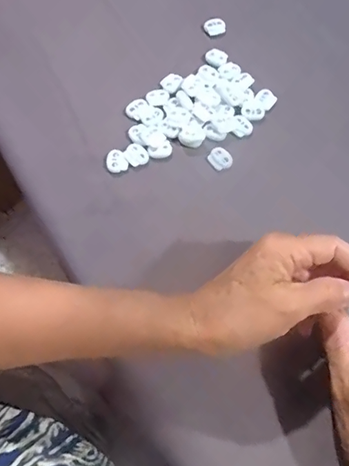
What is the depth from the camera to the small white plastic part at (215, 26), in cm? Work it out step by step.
Edges: (202, 27), (225, 27)
Actual size across the view ≈ 2.4 cm
Size in pixels = 225 - 202 = 23 px
Focal length ≈ 430 px
Distance from the camera = focal length · actual size / size in pixels = 430 · 2.4 / 23 = 44.9 cm
